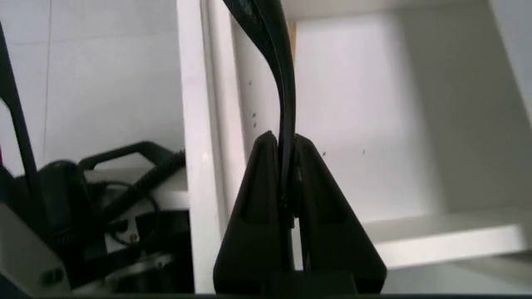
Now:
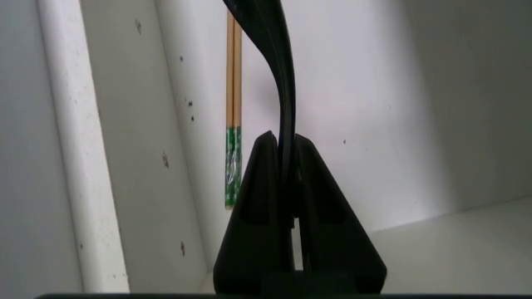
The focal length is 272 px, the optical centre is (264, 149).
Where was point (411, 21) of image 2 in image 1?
[422, 68]
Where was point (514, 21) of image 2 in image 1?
[495, 73]
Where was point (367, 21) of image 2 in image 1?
[392, 66]
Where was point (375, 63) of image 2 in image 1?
[396, 95]
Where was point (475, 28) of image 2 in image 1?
[468, 76]
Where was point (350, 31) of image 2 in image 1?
[379, 71]
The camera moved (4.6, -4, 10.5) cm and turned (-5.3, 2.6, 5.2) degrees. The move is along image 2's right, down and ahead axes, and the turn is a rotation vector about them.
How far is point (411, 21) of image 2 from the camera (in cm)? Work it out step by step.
In image 1: (422, 68)
Lens distortion: small
With the camera's turn undone = (422, 68) rotated by (5.3, -2.6, -5.2) degrees = (402, 28)
Shift in x = 402 - 411 = -9 px, too small to triangulate
Depth by eye ≈ 24.5 cm
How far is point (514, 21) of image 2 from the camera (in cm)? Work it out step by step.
In image 1: (495, 73)
Lens distortion: small
With the camera's turn undone = (495, 73) rotated by (5.3, -2.6, -5.2) degrees = (473, 28)
Shift in x = 473 - 514 = -41 px
Pixels from centre = 473 - 264 = 209 px
Depth = (focal length × move right - pixels from centre × move ahead) / shift = (272 × 4.6 - 209 × 10.5) / (-41) = (1251.2 - 2194.5) / (-41) = -943.3 / (-41) = 23.0 cm
